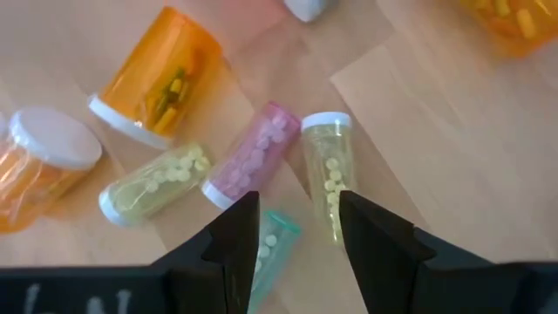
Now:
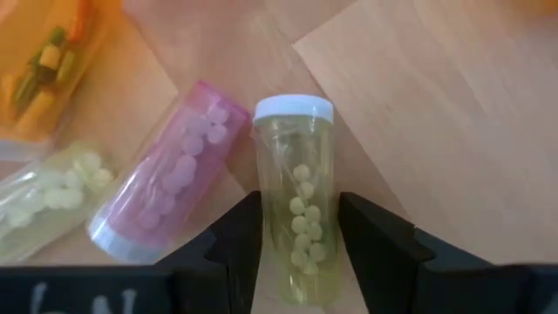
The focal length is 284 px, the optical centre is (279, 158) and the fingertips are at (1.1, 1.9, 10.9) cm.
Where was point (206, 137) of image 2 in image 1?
[271, 138]
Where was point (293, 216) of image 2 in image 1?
[327, 193]
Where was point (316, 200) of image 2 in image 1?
[343, 181]
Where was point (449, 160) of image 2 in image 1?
[438, 159]
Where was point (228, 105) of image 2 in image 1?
[287, 117]
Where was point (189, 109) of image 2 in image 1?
[261, 120]
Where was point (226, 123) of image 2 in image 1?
[284, 129]
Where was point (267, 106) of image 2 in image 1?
[310, 120]
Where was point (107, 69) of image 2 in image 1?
[208, 93]
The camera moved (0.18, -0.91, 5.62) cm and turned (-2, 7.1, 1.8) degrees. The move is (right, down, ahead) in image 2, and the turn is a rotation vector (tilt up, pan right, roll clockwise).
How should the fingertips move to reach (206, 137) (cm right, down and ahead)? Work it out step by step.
In image 1: (271, 138)
Lens distortion: small
With the camera's turn undone = (271, 138) rotated by (2, -7.1, -1.8) degrees = (235, 129)
Shift in x = 235 - 206 = 29 px
Pixels from centre = 235 - 279 = -44 px
Depth = (focal length × move right - pixels from centre × move ahead) / shift = (284 × 0.18 - (-44) × 5.62) / 29 = (51.12 - (-247.28)) / 29 = 298.4 / 29 = 10.3 cm
Right of the camera = (x - centre x) × depth / focal length = (206 - 279) × 10.3 / 284 = -2.6 cm
Down from the camera = (y - centre y) × depth / focal length = (137 - 158) × 10.3 / 284 = -0.8 cm
From the fingertips = (right, down, depth) - fingertips = (-2.6, -0.8, 10.3) - (1.1, 1.9, 10.9) = (-3.7, -2.7, -0.6) cm
Is that point where the fingertips would close? no
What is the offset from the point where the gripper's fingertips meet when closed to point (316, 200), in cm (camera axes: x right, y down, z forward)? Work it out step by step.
In image 1: (343, 181)
Lens distortion: small
With the camera's turn undone = (343, 181) rotated by (2, -7.1, -1.8) degrees = (307, 169)
Shift in y = 169 - 200 = -31 px
Pixels from centre = 169 - 158 = 11 px
Depth = (focal length × move down - pixels from centre × move ahead) / shift = (284 × (-0.91) - 11 × 5.62) / (-31) = (-258.44 - 61.82) / (-31) = -320.26 / (-31) = 10.3 cm
Right of the camera = (x - centre x) × depth / focal length = (316 - 279) × 10.3 / 284 = 1.3 cm
Down from the camera = (y - centre y) × depth / focal length = (200 - 158) × 10.3 / 284 = 1.5 cm
From the fingertips = (right, down, depth) - fingertips = (1.3, 1.5, 10.3) - (1.1, 1.9, 10.9) = (0.2, -0.4, -0.6) cm
Is that point where the fingertips would close? yes
